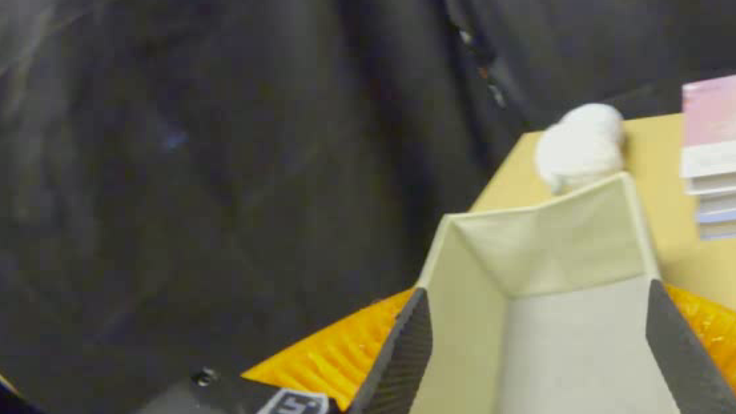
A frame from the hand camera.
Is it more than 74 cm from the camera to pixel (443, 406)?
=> no
